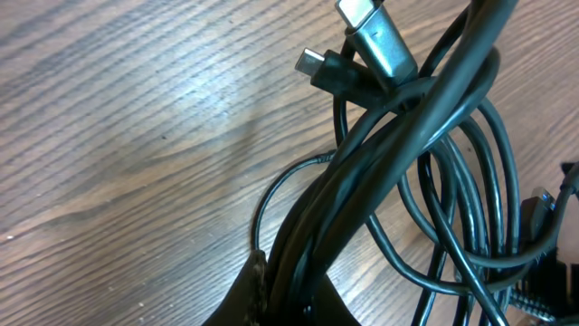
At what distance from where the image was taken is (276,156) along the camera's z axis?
225 millimetres

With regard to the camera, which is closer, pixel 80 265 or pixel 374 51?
pixel 374 51

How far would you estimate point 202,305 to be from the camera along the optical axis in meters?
0.215

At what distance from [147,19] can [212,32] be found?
0.041m

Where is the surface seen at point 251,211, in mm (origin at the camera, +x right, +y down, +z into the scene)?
(-29, 36, 222)

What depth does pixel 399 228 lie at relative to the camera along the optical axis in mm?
267

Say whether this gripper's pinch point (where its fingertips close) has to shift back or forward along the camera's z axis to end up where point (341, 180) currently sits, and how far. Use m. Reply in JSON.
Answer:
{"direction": "back", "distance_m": 0.023}

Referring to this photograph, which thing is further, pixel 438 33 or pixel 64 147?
pixel 438 33

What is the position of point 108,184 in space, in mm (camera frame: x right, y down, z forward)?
(-118, 14, 189)

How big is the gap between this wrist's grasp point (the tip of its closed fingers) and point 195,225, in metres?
0.132

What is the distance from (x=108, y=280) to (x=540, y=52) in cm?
44.9

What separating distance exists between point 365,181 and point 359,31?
0.049 m

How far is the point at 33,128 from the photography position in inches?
6.87

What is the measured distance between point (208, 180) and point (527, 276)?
25.8cm

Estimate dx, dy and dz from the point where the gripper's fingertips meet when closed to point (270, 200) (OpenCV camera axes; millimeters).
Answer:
(-14, -5, 130)

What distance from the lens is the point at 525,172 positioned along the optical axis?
0.316m

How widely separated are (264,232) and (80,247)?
0.121 m

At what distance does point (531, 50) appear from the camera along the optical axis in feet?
1.000

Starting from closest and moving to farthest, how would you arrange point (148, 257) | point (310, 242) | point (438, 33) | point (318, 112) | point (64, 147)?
1. point (310, 242)
2. point (64, 147)
3. point (148, 257)
4. point (318, 112)
5. point (438, 33)

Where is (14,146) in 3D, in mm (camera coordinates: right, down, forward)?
(-163, -10, 173)

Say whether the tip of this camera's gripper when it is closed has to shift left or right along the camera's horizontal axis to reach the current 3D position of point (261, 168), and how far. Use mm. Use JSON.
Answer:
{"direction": "left", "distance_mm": 21}

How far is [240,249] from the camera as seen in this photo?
0.221 m

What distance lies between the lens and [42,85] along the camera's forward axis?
175 millimetres

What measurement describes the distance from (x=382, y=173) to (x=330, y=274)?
0.676 feet

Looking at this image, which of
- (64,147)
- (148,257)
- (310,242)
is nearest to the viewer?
(310,242)

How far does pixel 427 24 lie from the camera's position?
0.854 feet
